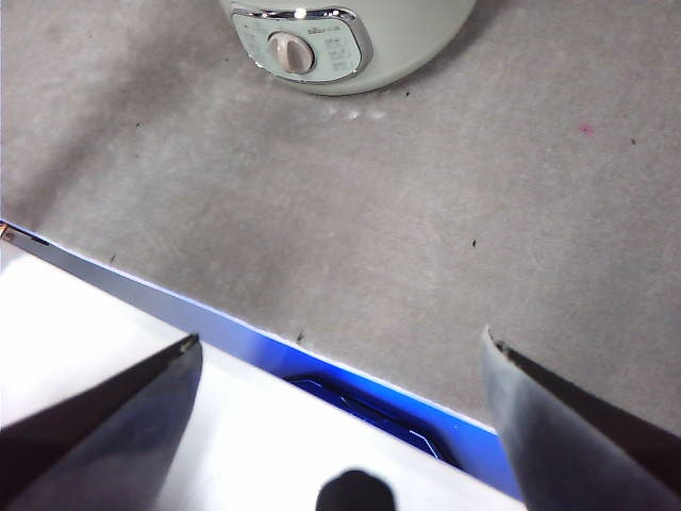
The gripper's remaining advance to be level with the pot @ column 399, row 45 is 32.7 centimetres.
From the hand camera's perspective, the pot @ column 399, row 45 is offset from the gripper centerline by 8.9 centimetres up.
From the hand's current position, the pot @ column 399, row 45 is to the right.
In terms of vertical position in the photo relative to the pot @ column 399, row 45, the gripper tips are further down.
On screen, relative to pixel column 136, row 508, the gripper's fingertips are higher.
